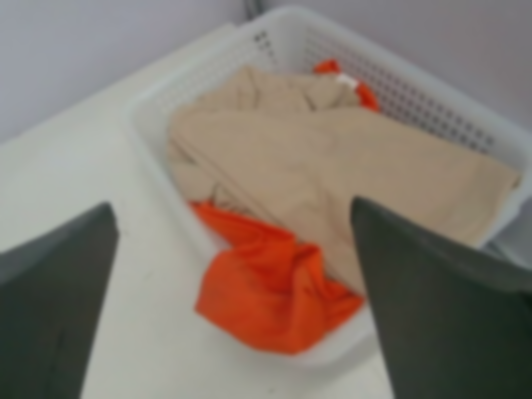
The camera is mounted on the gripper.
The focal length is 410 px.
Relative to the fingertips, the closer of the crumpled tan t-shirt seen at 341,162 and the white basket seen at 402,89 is the crumpled tan t-shirt.
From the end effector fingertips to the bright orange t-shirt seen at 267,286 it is 182 millimeters.
